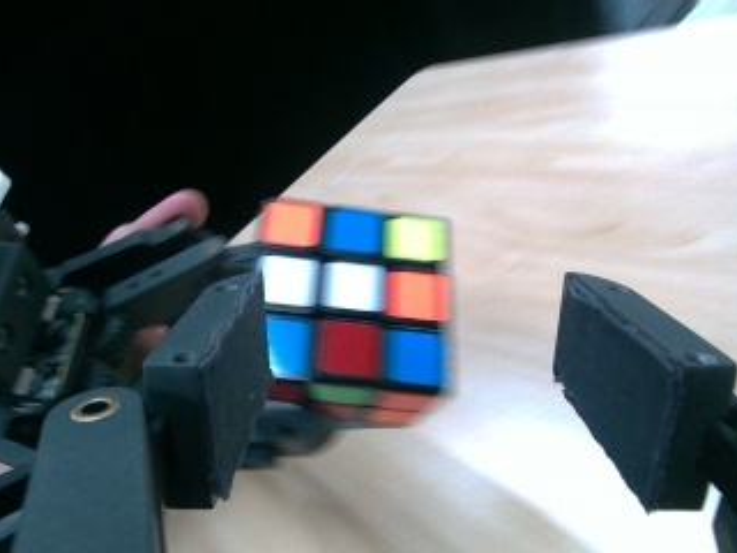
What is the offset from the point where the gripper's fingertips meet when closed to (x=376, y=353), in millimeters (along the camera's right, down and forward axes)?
(-7, 15, 29)

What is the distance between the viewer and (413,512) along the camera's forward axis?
223 millimetres

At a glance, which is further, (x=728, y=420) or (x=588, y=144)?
(x=588, y=144)

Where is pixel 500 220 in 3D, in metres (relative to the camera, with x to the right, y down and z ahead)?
(0.091, -0.039, 0.344)

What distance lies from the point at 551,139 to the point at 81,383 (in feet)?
1.16

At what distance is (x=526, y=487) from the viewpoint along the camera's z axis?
0.21m

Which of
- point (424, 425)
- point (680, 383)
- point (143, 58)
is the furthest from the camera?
point (143, 58)

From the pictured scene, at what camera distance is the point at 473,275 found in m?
0.32

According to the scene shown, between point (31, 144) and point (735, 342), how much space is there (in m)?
0.96

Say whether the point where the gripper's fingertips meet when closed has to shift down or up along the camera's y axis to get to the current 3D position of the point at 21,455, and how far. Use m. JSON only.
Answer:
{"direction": "down", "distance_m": 0.049}

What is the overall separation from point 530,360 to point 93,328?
7.70 inches

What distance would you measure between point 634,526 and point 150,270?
202mm

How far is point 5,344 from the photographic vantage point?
0.486 feet

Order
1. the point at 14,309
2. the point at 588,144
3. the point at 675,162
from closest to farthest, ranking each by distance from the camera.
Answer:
the point at 14,309 < the point at 675,162 < the point at 588,144

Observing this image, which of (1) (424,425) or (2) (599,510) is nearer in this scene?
(2) (599,510)

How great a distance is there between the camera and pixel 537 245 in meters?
0.31

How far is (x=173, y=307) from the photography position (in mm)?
195

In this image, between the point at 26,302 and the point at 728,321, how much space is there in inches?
10.70

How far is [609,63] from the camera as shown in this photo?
0.43 m

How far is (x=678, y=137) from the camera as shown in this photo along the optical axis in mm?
317

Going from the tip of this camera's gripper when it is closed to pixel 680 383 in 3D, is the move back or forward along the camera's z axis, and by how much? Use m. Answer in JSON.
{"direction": "back", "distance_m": 0.048}

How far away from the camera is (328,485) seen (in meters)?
0.26

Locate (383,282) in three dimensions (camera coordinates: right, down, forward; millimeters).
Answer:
(5, 2, 152)

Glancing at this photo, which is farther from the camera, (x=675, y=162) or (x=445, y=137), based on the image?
(x=445, y=137)

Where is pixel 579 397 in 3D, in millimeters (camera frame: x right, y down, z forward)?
(39, 23, 93)

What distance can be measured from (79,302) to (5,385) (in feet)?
0.12

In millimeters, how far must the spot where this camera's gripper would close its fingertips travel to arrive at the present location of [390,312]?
36
